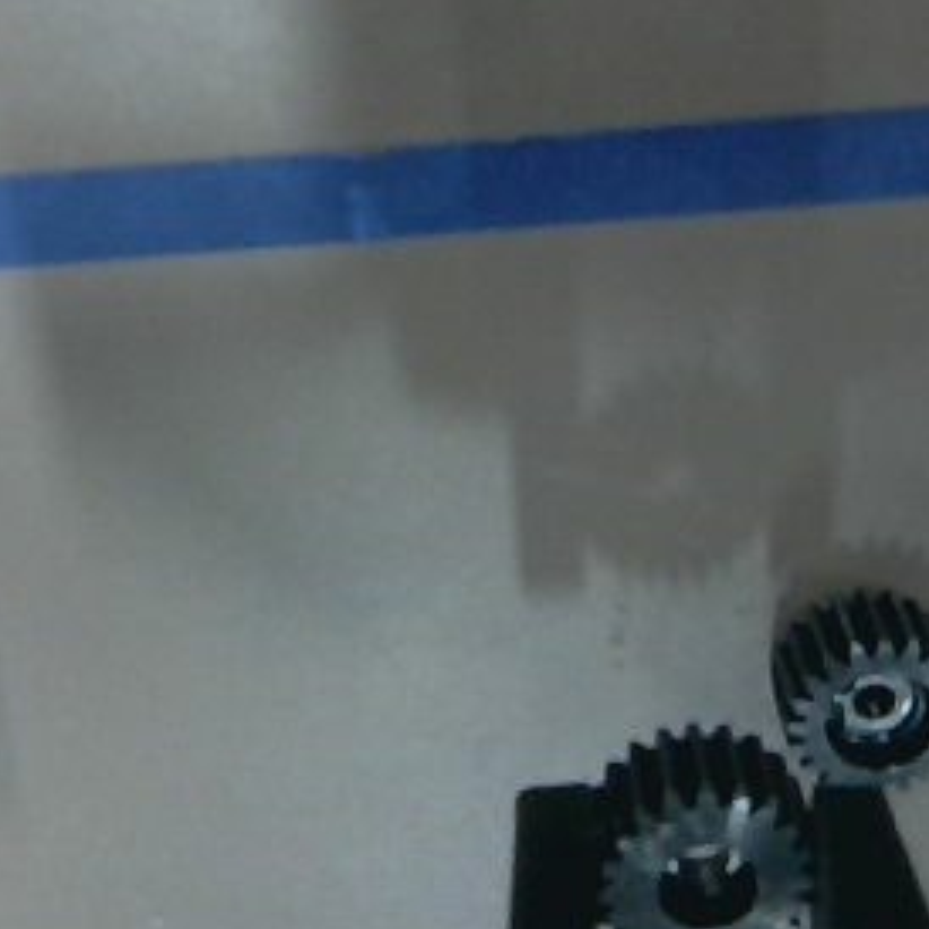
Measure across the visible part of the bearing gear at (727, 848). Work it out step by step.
True span ~ 1.9 cm
Endpoints: (613, 852), (810, 846)
Span in the image = sqrt((810 - 613)**2 + (852 - 846)**2) = 197 px
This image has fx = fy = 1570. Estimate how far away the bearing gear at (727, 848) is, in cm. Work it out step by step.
Depth = focal length * true span / span in the image = 1570 * 1.9 / 197 = 15.1 cm
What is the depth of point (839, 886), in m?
0.138
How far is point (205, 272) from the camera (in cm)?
16.4
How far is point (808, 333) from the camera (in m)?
0.171
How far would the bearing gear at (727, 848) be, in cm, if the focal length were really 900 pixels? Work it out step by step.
Depth = focal length * true span / span in the image = 900 * 1.9 / 197 = 8.7 cm
